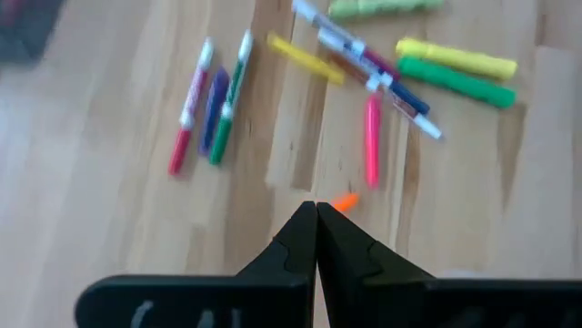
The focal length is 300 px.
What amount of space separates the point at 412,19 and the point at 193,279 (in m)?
0.359

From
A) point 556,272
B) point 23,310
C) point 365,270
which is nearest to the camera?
point 365,270

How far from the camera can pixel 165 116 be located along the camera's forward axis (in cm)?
28.3

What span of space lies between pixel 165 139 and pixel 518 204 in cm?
35.2

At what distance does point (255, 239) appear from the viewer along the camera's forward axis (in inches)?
10.63

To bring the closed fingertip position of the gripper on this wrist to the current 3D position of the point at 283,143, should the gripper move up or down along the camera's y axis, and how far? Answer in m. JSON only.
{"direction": "up", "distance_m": 0.042}

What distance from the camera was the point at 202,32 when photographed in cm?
29.9

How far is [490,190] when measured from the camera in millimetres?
291

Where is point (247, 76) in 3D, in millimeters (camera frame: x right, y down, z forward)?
(-45, -91, 294)

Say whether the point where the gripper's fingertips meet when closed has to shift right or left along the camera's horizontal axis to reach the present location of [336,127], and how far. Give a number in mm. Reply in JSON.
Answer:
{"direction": "right", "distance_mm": 33}

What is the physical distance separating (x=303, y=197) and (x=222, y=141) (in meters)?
0.092

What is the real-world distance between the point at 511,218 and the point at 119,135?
1.276ft

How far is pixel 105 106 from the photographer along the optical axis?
280 millimetres

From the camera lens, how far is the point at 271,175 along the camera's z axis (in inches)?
11.03

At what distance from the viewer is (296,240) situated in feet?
0.241

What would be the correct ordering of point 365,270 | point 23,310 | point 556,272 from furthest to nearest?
point 556,272 → point 23,310 → point 365,270

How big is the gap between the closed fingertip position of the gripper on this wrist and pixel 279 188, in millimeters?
171

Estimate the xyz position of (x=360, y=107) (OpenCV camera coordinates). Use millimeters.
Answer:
(68, -60, 296)

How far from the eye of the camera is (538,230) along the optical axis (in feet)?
0.945

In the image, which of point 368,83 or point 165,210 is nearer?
point 165,210

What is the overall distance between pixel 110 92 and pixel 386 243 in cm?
30.1

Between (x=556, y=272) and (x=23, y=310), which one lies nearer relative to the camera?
(x=23, y=310)

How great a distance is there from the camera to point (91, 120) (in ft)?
0.910

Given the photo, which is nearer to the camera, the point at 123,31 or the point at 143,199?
the point at 143,199

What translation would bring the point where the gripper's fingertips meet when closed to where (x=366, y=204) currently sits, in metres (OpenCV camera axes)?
(0.060, 0.017, 0.172)

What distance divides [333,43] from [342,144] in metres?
0.104

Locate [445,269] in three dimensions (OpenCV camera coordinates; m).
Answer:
(0.144, 0.097, 0.276)
